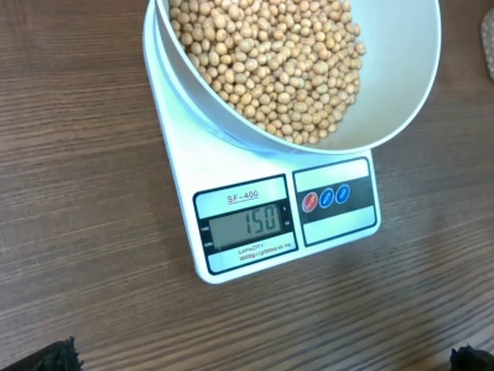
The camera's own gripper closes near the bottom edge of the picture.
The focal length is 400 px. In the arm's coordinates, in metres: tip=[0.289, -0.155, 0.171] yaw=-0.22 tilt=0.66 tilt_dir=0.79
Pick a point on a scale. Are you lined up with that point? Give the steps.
Scale: pixel (279, 205)
Where the gripper would land if it went straight down: (168, 297)
Offset right in the image: about 0.070 m
Offset up in the image: about 0.063 m
Image right, in the arm's axes = (cos(yaw), sin(yaw)) = (cos(-0.22), sin(-0.22)) = (0.976, -0.218)
Image up, in the arm's axes = (-sin(yaw), cos(yaw)) = (0.218, 0.976)
Move = offset right * image right + offset up * image up = 0.070 * (0.976, -0.218) + 0.063 * (0.218, 0.976) = (0.082, 0.046) m
Goal = tip + move = (0.289, -0.155) + (0.082, 0.046) = (0.371, -0.109) m
Length of the move = sqrt(0.082^2 + 0.046^2) = 0.094 m
Lined up (within 0.02 m)? 0.094 >= 0.02, so no
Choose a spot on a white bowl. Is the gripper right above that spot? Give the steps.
White bowl: pixel (400, 22)
Where the gripper would land if it went straight down: (168, 297)
Offset right in the image: about 0.128 m
Offset up in the image: about 0.176 m
Image right, in the arm's axes = (cos(yaw), sin(yaw)) = (cos(-0.22), sin(-0.22)) = (0.976, -0.218)
Image up, in the arm's axes = (-sin(yaw), cos(yaw)) = (0.218, 0.976)
Move = offset right * image right + offset up * image up = 0.128 * (0.976, -0.218) + 0.176 * (0.218, 0.976) = (0.163, 0.144) m
Goal = tip + move = (0.289, -0.155) + (0.163, 0.144) = (0.452, -0.011) m
Length of the move = sqrt(0.163^2 + 0.144^2) = 0.217 m
Lined up (within 0.02 m)? 0.217 >= 0.02, so no
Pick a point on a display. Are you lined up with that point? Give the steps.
Display: pixel (243, 227)
Where the gripper would land if it went straight down: (168, 297)
Offset right in the image: about 0.045 m
Offset up in the image: about 0.046 m
Image right, in the arm's axes = (cos(yaw), sin(yaw)) = (cos(-0.22), sin(-0.22)) = (0.976, -0.218)
Image up, in the arm's axes = (-sin(yaw), cos(yaw)) = (0.218, 0.976)
Move = offset right * image right + offset up * image up = 0.045 * (0.976, -0.218) + 0.046 * (0.218, 0.976) = (0.054, 0.035) m
Goal = tip + move = (0.289, -0.155) + (0.054, 0.035) = (0.343, -0.120) m
Length of the move = sqrt(0.054^2 + 0.035^2) = 0.064 m
Lined up (within 0.02 m)? 0.064 >= 0.02, so no
